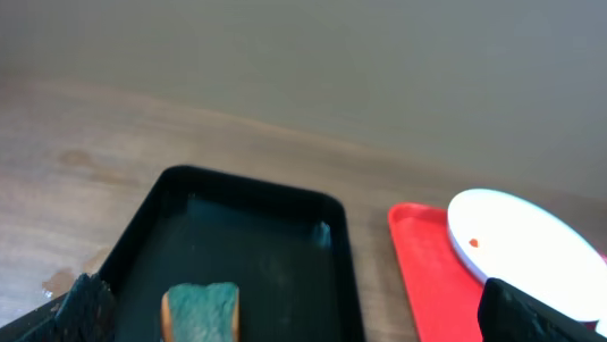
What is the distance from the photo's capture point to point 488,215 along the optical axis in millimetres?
465

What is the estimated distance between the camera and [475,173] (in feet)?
2.071

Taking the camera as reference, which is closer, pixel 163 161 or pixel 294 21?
pixel 163 161

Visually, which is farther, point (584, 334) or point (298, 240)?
point (298, 240)

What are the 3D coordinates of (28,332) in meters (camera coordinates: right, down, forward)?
(-0.051, 0.030, 0.066)

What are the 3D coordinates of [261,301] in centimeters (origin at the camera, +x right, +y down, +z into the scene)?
(-3.4, 10.5, 29.7)

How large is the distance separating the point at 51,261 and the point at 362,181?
0.365m

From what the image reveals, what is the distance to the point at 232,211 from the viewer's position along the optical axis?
1.225 feet

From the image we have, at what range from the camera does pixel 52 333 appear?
7.2 cm

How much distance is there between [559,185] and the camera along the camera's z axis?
26.05 inches

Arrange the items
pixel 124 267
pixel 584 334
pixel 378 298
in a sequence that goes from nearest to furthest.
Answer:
pixel 584 334 < pixel 124 267 < pixel 378 298

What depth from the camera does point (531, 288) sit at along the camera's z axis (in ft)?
1.265

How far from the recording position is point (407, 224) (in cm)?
44.3

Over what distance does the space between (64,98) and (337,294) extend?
462 mm

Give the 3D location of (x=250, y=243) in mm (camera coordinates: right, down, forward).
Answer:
(-51, 69, 351)

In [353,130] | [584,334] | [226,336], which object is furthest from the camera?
[353,130]

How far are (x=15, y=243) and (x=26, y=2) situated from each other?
41.0cm

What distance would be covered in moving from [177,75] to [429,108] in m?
0.401

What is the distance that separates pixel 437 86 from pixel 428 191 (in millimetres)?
168

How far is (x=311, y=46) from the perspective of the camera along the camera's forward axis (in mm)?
545

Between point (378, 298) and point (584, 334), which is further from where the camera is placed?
point (378, 298)

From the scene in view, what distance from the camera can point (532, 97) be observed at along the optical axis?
1.908 ft

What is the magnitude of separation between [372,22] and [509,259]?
359 millimetres
